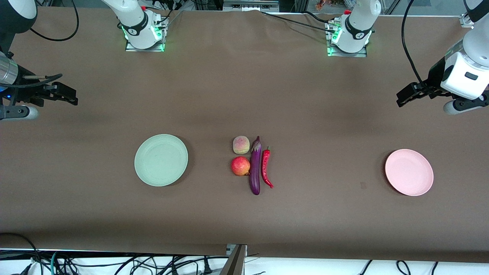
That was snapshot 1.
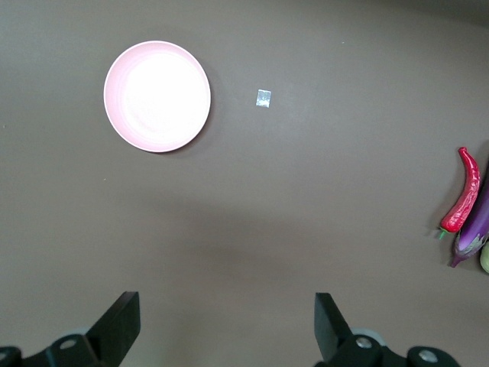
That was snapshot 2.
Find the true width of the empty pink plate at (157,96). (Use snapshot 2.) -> I'd say 19.9 cm.
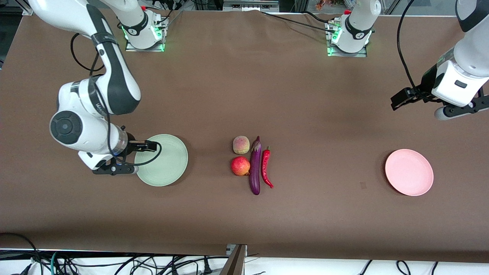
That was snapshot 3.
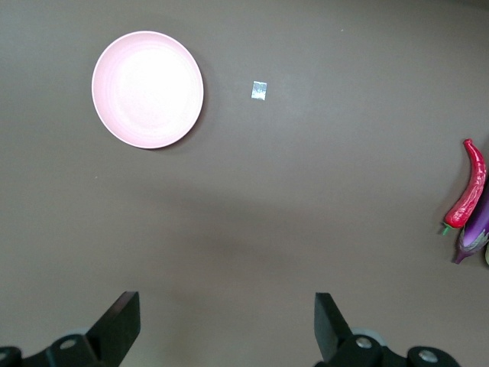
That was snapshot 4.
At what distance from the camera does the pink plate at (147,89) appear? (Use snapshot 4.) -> Close to 53.2 cm.
